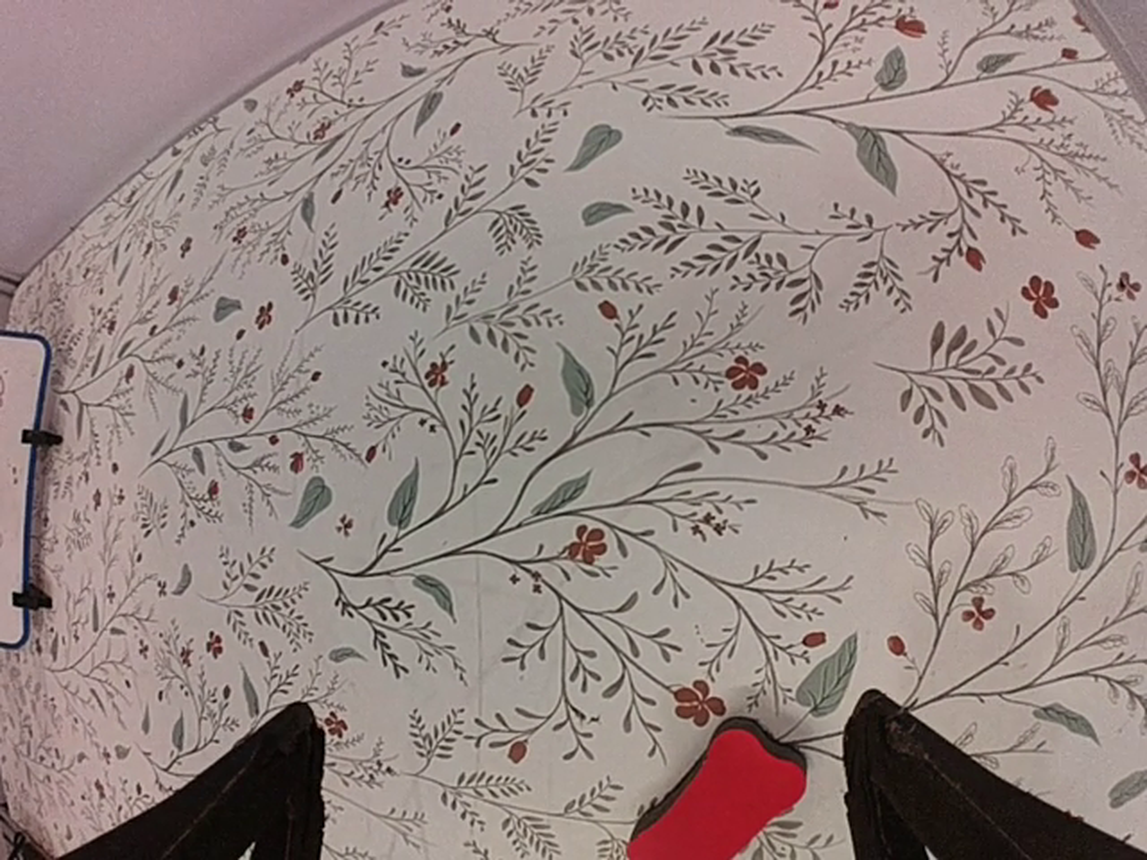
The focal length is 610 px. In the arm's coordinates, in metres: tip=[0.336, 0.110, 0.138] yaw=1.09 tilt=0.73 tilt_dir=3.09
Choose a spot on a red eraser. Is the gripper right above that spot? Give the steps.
Red eraser: pixel (746, 780)
Where the gripper would land: (709, 636)
Error right in the image ~ 0.017 m
Error up in the image ~ -0.050 m
Image right, in the arm's axes = (cos(yaw), sin(yaw)) = (cos(1.09), sin(1.09)) = (0.462, 0.887)
Image up, in the arm's axes = (-sin(yaw), cos(yaw)) = (-0.887, 0.462)
Move = error right * image right + error up * image up = 0.017 * (0.462, 0.887) + (-0.050) * (-0.887, 0.462) = (0.052, -0.008) m
New position = tip + move = (0.336, 0.110) + (0.052, -0.008) = (0.388, 0.102) m
Length of the move = sqrt(0.052**2 + (-0.008)**2) = 0.053 m
Lined up (within 0.02 m)? 0.053 >= 0.02, so no
